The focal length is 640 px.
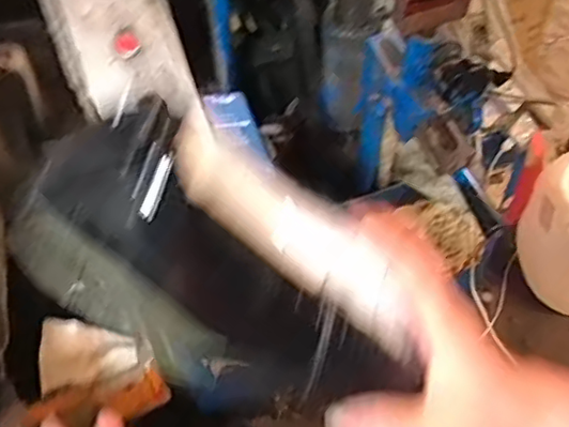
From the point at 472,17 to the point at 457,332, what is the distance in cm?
74.7

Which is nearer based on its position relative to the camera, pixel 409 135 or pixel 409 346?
pixel 409 346

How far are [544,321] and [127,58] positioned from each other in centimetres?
111.7

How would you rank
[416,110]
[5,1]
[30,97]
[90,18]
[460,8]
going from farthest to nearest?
1. [5,1]
2. [30,97]
3. [90,18]
4. [416,110]
5. [460,8]

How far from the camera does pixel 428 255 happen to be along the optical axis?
363 mm

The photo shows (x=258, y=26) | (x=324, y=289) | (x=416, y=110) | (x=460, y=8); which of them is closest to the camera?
(x=324, y=289)

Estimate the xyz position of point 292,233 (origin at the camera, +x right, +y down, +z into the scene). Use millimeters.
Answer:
(5, 10, 315)

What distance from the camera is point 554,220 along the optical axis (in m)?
1.361

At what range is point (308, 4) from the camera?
39.88 inches

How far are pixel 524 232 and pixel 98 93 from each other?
101.4 cm

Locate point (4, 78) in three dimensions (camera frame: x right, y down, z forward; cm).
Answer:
(-64.2, -32.0, 162.6)

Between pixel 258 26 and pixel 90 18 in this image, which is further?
pixel 258 26

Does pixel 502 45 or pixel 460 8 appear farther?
pixel 502 45

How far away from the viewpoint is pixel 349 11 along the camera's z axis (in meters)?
0.819

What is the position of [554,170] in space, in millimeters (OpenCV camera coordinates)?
(629, -97, 1414)

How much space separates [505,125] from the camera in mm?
999

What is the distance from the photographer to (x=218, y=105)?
3.171 ft

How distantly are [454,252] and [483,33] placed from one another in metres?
0.426

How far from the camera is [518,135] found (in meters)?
0.987

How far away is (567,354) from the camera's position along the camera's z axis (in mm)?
1436

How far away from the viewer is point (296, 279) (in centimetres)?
30.6

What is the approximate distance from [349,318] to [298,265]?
0.131ft

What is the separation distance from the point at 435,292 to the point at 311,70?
764 mm
